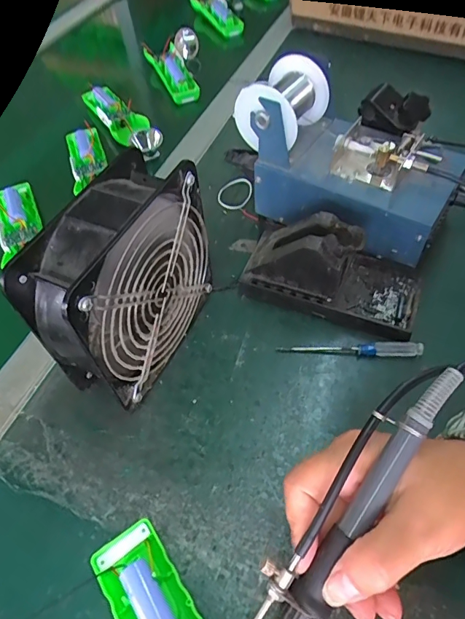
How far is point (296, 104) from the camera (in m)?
0.382
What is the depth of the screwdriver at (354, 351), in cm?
36.8
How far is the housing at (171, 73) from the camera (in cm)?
68.9
